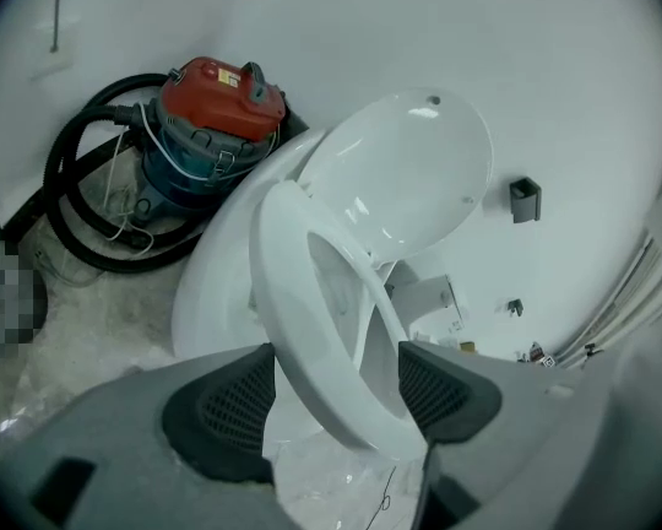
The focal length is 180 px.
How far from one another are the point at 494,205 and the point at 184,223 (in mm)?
1267

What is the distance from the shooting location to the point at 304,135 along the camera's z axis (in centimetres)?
30.6

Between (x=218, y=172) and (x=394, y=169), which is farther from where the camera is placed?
(x=218, y=172)

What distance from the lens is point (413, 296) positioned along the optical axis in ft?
2.88

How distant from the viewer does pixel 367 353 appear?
36.20 inches

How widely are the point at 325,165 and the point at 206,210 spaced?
454 millimetres

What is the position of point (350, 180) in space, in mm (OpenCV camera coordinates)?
(39, -177, 364)

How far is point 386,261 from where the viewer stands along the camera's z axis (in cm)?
50.4

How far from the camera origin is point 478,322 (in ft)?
4.86

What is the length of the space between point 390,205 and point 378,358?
2.536ft

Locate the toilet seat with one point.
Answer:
(285, 314)

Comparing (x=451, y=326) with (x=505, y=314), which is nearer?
(x=451, y=326)

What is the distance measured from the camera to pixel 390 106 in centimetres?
25.4

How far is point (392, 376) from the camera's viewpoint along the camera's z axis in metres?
0.76

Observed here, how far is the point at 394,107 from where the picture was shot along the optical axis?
256mm

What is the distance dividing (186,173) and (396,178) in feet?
1.63

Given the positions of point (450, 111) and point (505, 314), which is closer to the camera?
point (450, 111)

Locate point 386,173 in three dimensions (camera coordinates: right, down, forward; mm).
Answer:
(117, -194, 355)
